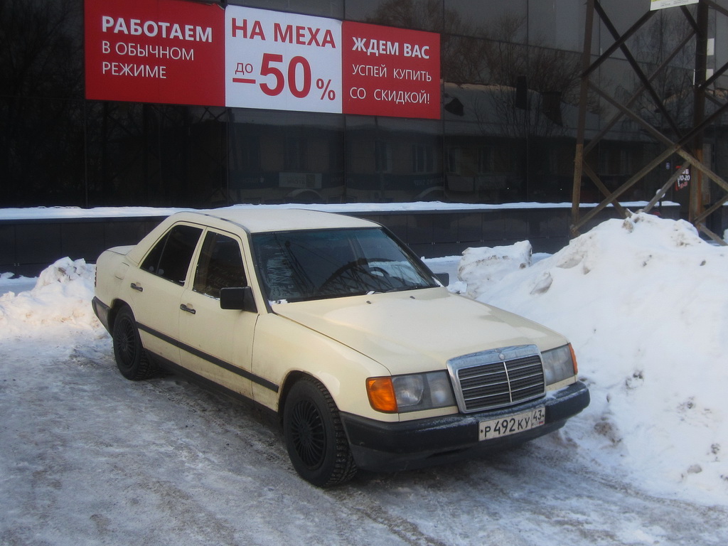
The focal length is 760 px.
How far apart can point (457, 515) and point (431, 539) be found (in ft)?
1.09

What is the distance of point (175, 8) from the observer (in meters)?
12.4

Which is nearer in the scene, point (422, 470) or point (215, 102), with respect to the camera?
point (422, 470)

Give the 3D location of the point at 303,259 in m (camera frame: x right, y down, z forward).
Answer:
(-0.42, -0.09, 5.22)

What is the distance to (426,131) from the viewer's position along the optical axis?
49.7 feet

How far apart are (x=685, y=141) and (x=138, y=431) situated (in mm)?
9007

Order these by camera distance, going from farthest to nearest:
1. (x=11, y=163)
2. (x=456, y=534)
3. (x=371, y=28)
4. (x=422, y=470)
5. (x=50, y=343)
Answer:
(x=371, y=28)
(x=11, y=163)
(x=50, y=343)
(x=422, y=470)
(x=456, y=534)

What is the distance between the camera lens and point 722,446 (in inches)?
182

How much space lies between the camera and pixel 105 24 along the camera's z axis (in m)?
11.9

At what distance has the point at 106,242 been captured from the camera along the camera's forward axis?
12.1 m

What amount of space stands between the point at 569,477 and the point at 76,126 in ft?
32.1

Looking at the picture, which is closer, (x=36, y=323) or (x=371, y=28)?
(x=36, y=323)

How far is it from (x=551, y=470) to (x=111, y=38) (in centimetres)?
1013

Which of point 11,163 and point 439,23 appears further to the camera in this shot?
point 439,23

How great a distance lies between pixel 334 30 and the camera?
14.0 metres

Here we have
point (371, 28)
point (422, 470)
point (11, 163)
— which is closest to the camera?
point (422, 470)

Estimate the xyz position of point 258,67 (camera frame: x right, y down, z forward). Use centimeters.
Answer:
(-184, -357, 1318)

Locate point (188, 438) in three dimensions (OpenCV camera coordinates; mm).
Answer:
(-1182, 1114, 5105)

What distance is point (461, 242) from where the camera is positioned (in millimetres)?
15406

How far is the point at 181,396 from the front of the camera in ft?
19.9

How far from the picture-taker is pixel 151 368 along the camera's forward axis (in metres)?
6.38

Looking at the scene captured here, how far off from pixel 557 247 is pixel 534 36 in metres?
4.66

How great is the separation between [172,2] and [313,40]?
2598 millimetres
